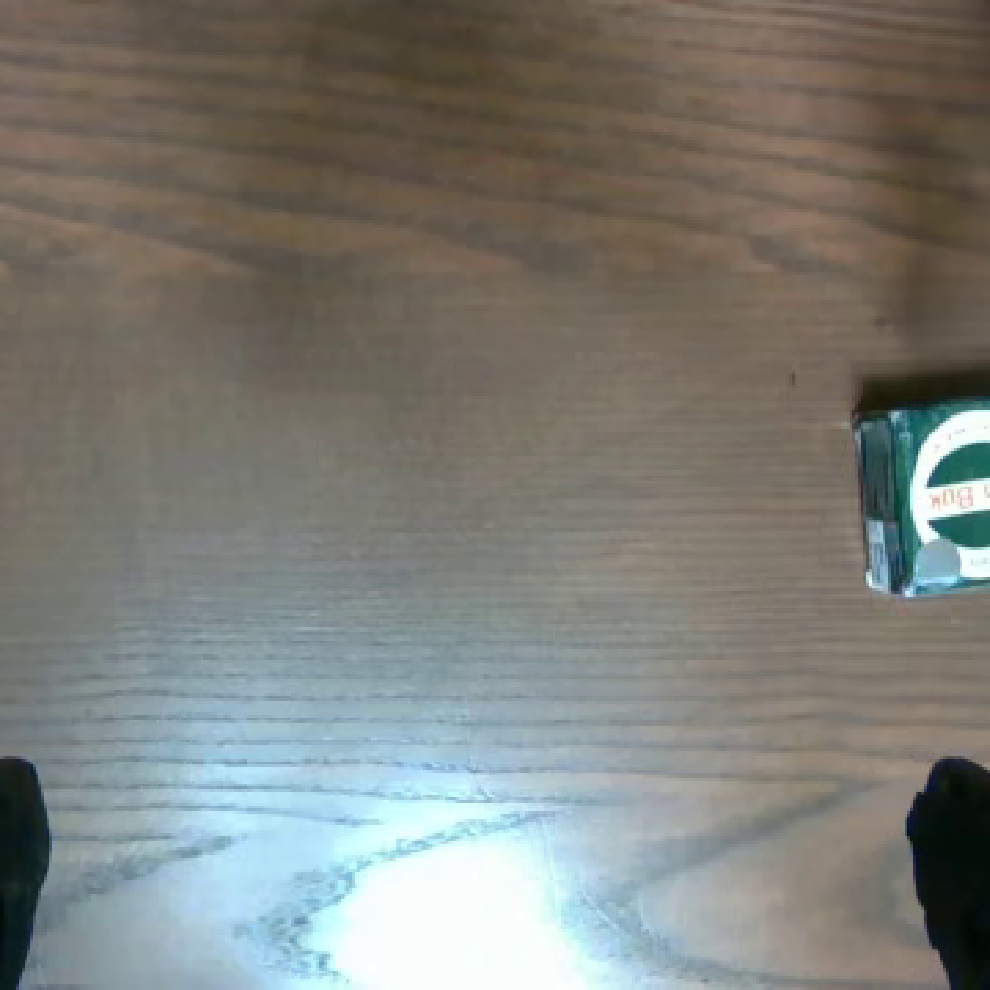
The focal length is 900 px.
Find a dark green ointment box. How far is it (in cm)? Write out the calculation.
Position in the image: (966, 512)
Opposite edges: (953, 406), (973, 586)
Size in pixels = √((973 - 953)² + (586 - 406)²) = 181 px
Actual size ≈ 6.0 cm
Depth = focal length · actual size / size in pixels = 900 · 6.0 / 181 = 29.8 cm
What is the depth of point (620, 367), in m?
0.302
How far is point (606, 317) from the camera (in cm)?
30.1
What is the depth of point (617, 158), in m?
0.300
